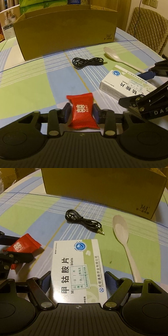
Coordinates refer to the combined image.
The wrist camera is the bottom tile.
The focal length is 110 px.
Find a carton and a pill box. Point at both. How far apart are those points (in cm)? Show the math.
Carton: pixel (102, 185), depth ~ 23.7 cm
Pill box: pixel (77, 267), depth ~ 12.4 cm
Difference in the image plane ~ 18.6 cm
Depth difference = 23.7 - 12.4 = 11.3 cm
Straight-line distance = sqrt(difference in the image plane**2 + depth difference**2) = sqrt(18.6**2 + 11.3**2) = 21.8 cm
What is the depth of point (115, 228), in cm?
21.9
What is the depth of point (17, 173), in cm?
87.5
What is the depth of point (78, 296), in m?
0.11
